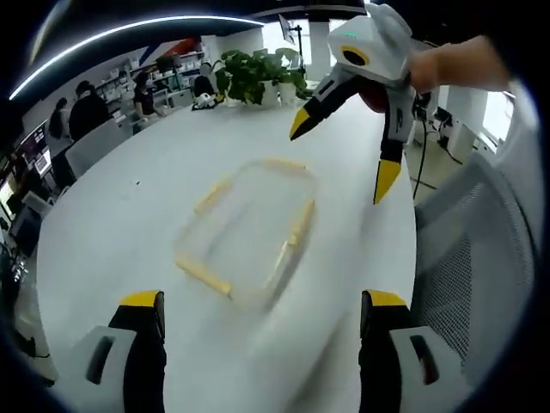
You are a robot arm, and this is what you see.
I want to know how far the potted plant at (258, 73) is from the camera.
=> 528 mm
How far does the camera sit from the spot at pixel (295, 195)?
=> 299 mm
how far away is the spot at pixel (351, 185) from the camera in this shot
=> 308 mm
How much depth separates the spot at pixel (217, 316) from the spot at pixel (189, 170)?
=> 214 mm
